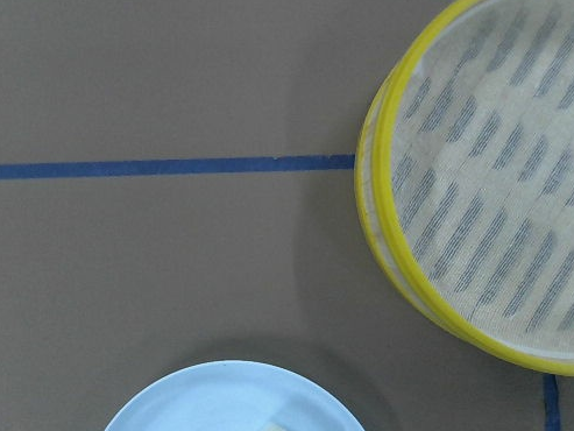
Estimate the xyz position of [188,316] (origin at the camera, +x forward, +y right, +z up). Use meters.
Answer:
(0.338, -0.063, -0.064)

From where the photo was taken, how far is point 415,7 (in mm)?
352

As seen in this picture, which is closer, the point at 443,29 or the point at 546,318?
the point at 443,29

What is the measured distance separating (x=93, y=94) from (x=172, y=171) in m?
0.072

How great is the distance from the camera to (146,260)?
33.9cm

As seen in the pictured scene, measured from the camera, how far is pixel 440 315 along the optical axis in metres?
0.284

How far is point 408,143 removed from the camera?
32.0 cm

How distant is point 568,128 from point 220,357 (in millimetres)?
250

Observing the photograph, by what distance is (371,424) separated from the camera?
0.337m

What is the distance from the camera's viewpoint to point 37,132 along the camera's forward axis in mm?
341

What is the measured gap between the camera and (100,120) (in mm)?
343

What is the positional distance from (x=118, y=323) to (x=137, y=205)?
7.6 centimetres

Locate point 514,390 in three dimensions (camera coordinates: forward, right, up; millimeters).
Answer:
(341, 140, -109)

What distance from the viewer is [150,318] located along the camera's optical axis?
337 mm

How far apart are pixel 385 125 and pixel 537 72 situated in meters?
0.110

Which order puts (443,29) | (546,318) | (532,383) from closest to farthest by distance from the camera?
(443,29)
(546,318)
(532,383)

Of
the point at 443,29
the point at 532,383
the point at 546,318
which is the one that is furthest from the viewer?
the point at 532,383

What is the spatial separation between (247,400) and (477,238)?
169 mm

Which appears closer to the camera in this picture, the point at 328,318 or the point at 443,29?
the point at 443,29

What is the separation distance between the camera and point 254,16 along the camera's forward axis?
349 mm

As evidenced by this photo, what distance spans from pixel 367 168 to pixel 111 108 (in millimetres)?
167

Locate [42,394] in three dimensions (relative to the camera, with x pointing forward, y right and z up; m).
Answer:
(0.333, -0.156, -0.114)

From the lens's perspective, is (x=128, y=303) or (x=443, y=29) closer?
(x=443, y=29)
